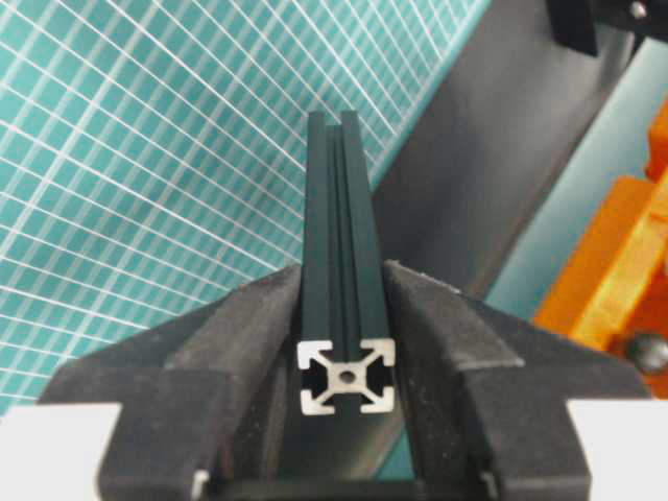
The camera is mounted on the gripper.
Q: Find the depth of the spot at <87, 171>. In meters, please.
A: Somewhere near 0.231 m.
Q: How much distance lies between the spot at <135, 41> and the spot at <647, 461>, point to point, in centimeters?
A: About 20.0 cm, straight-line.
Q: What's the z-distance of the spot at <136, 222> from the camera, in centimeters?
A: Roughly 25.9 cm from the viewpoint.
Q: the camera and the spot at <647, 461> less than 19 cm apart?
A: Yes.
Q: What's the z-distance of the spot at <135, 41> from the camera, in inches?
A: Estimated at 8.7 in.
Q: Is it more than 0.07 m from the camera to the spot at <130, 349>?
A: Yes.
